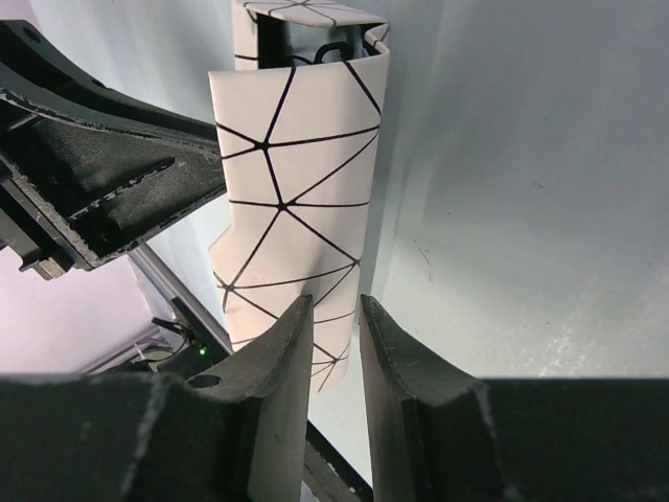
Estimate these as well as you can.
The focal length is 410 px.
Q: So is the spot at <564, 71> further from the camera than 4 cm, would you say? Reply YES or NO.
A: YES
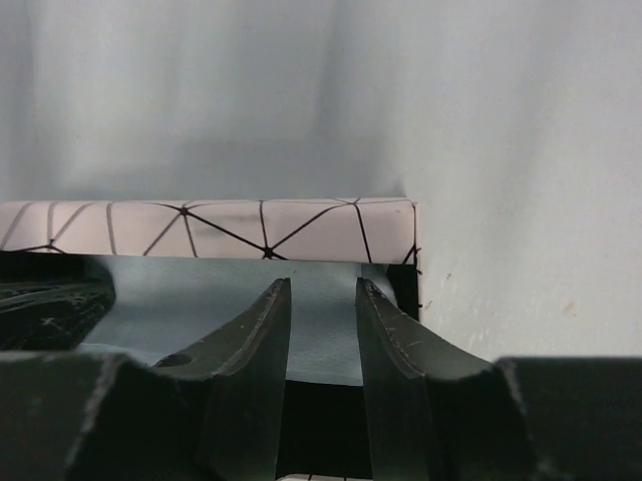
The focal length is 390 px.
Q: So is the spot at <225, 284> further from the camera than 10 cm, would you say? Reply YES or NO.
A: YES
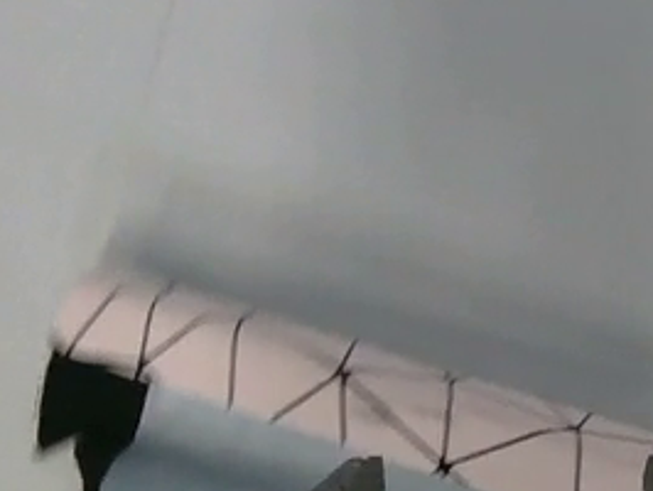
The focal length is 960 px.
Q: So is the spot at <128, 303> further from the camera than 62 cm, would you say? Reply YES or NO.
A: NO
